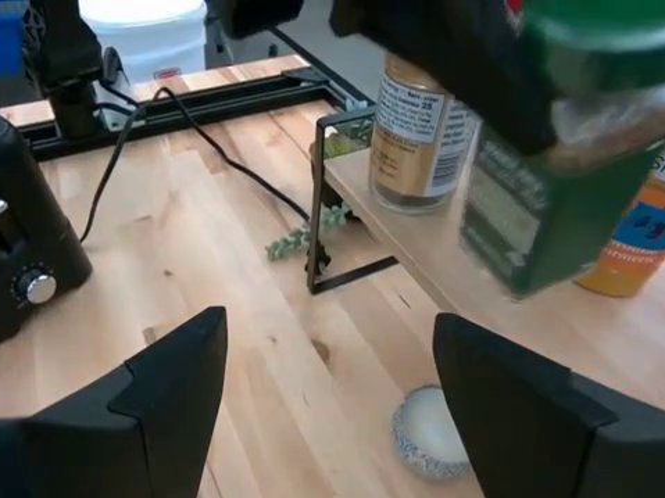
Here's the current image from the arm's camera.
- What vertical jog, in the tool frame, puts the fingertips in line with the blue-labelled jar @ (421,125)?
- 1.4 inches up
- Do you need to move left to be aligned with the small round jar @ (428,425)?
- no
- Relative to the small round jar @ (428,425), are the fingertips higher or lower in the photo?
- higher
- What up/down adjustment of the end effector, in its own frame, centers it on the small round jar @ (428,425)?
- 6.4 inches down
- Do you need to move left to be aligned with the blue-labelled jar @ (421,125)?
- no
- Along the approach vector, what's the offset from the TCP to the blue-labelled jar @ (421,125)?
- 6.1 inches
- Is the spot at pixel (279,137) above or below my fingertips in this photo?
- above
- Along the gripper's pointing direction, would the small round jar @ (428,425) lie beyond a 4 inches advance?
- yes
